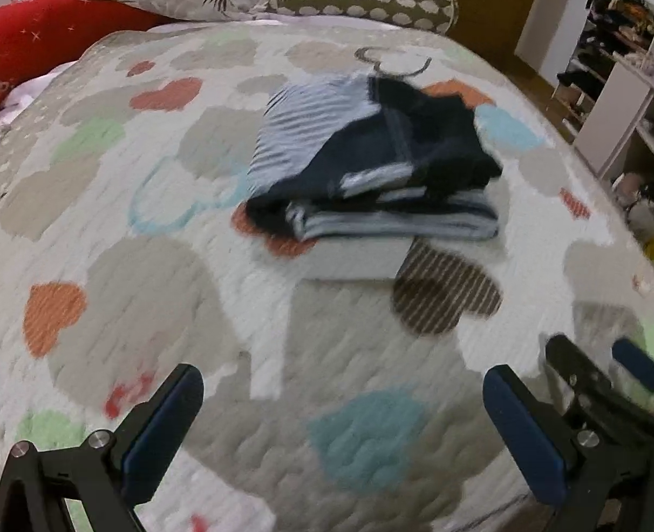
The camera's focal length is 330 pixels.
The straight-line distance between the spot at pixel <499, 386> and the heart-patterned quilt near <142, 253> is 21.1 cm.
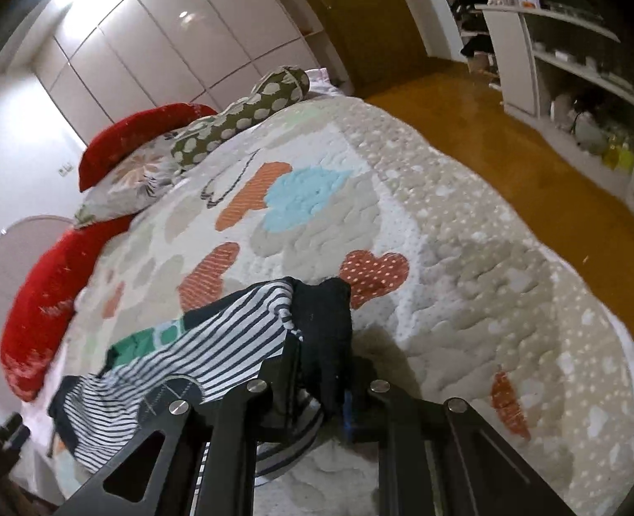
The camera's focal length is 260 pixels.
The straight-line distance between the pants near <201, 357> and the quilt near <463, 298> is 16.7 cm.
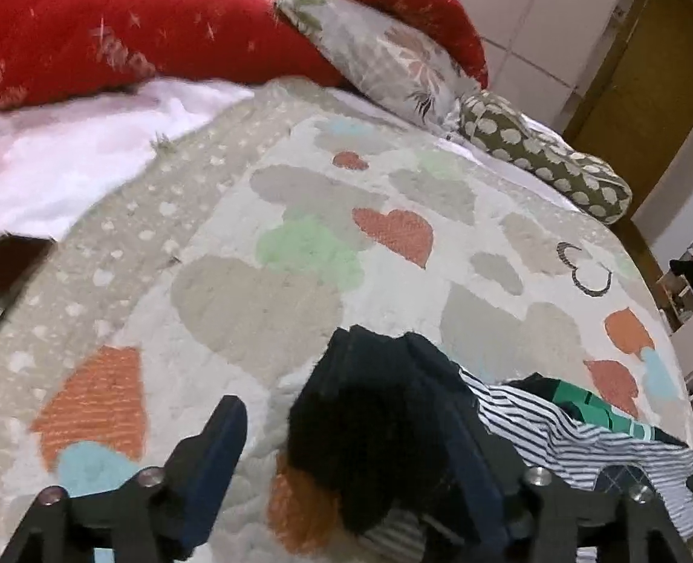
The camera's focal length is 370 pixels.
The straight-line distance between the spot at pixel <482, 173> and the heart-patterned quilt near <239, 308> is 50.1 cm.
